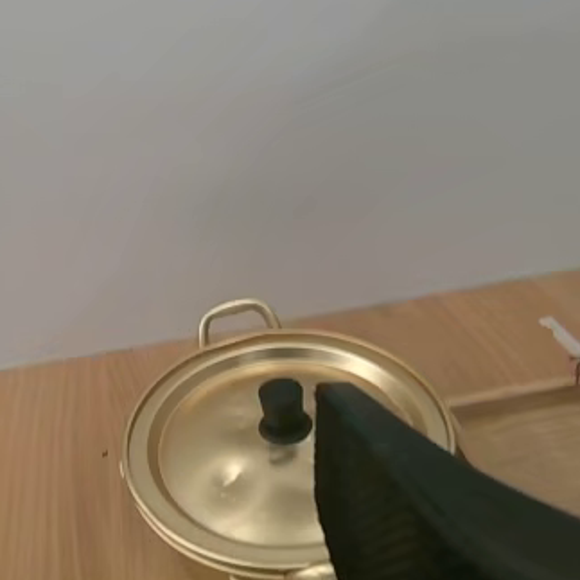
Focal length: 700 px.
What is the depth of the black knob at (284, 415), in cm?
35.0
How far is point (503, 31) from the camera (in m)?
0.48
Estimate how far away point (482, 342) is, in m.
0.52
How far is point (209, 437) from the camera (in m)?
0.37
